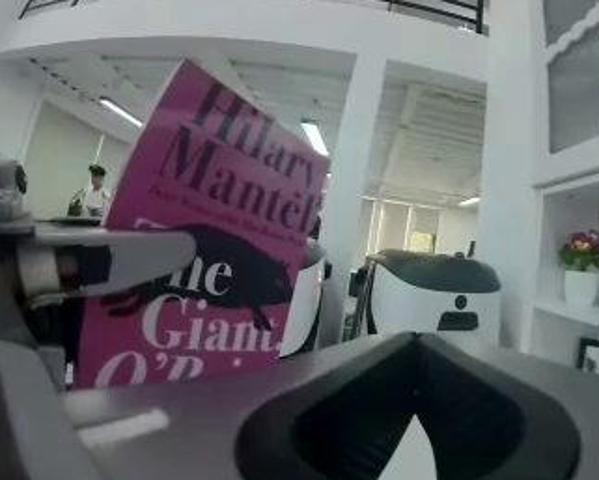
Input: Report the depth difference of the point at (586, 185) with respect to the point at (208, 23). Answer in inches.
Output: approx. -65.8 in
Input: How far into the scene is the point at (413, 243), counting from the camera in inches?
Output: approx. 185.5 in
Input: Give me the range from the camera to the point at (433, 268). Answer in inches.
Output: approx. 36.9 in
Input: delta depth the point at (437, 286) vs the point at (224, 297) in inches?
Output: approx. 26.0 in
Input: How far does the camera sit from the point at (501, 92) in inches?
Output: approx. 48.6 in
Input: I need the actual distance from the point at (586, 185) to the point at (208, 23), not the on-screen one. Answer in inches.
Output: approx. 103.9 in
